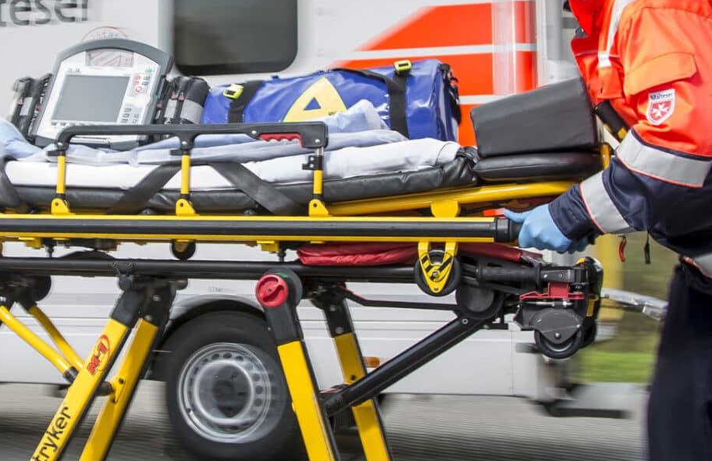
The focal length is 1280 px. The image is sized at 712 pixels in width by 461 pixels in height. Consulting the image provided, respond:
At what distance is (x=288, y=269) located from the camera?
3.62 m

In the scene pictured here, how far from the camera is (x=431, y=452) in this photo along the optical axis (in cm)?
774

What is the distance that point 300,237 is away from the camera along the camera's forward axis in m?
3.45

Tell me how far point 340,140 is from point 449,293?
1.86 ft

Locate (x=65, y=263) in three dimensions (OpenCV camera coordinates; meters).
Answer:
(-0.90, 0.10, 3.99)

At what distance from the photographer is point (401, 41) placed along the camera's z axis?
6659 millimetres

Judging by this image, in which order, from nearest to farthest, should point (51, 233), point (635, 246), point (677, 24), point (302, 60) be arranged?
point (677, 24) → point (51, 233) → point (302, 60) → point (635, 246)

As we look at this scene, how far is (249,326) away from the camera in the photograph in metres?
6.77

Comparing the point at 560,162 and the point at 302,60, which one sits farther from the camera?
the point at 302,60

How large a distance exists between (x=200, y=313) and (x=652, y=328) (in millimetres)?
6286

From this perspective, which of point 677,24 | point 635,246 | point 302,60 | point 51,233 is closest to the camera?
point 677,24

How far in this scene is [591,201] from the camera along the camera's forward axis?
3.16m

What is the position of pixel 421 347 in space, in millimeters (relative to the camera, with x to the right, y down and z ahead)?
(189, 337, 3698)

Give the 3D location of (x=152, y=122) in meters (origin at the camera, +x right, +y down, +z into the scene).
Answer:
(-0.71, -0.38, 4.47)

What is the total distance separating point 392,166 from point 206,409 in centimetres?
363

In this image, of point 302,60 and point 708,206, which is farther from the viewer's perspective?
point 302,60

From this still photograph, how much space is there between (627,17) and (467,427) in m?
5.94

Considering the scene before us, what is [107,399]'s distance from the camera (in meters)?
4.13

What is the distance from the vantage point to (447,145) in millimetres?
3560

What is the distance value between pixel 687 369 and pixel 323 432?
103 centimetres

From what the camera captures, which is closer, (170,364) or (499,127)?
(499,127)

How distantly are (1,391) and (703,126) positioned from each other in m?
9.04

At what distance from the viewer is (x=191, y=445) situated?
6877 millimetres
